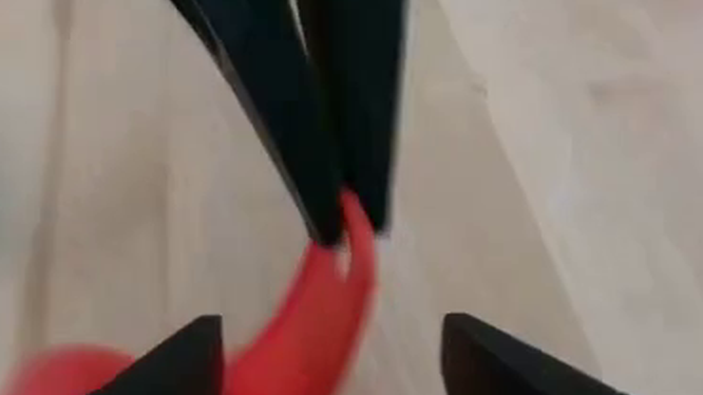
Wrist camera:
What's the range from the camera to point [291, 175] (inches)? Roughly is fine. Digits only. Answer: 4
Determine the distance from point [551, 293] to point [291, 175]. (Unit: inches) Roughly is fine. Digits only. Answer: 6
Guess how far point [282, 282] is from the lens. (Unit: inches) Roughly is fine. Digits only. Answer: 9
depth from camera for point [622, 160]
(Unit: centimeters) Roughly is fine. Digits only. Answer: 26
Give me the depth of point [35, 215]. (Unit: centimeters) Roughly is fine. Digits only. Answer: 23
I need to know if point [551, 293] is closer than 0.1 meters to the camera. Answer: No.
